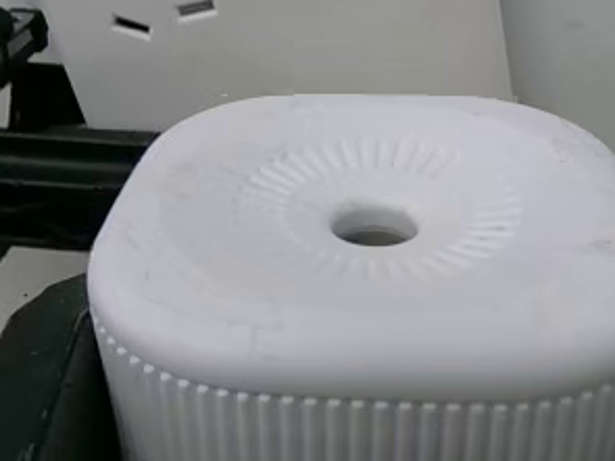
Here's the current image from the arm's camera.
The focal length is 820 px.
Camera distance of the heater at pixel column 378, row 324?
0.067 meters.
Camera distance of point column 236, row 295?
0.071 meters.
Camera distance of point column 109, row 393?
0.078 meters.
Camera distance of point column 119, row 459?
0.085 meters.
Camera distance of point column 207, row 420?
0.069 meters.
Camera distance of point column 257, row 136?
0.101 meters.
